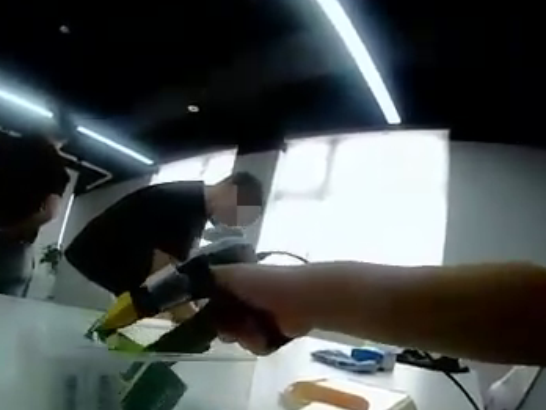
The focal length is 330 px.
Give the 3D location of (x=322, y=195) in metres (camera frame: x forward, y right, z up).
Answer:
(3.263, 0.482, 0.098)

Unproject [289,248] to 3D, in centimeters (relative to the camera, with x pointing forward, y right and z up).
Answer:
(325.9, 16.2, -43.5)

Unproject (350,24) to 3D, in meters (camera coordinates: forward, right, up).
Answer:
(1.827, 0.437, 1.164)

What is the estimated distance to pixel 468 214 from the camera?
2335mm

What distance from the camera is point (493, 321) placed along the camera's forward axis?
19.4 centimetres

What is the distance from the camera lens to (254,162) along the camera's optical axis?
398.9cm

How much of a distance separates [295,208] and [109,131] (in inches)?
122.49

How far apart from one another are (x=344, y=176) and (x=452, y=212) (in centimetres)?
112.2

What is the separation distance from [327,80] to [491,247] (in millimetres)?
2106

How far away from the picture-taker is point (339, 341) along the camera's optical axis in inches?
102.38

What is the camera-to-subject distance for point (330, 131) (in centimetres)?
348.3

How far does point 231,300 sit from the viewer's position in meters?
0.30

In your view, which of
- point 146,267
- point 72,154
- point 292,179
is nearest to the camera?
point 146,267

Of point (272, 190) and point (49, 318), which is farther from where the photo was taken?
point (272, 190)

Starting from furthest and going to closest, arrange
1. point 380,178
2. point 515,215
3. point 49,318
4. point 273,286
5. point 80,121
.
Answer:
point 80,121
point 380,178
point 515,215
point 49,318
point 273,286

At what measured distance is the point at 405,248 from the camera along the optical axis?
2.56 m

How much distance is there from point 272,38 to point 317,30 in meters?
0.41

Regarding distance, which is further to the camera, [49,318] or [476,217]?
[476,217]

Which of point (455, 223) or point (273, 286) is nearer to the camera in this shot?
point (273, 286)

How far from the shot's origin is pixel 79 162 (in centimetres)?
533.1

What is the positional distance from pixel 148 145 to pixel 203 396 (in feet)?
16.84

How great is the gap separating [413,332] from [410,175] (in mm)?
2812

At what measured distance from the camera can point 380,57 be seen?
251.6 centimetres
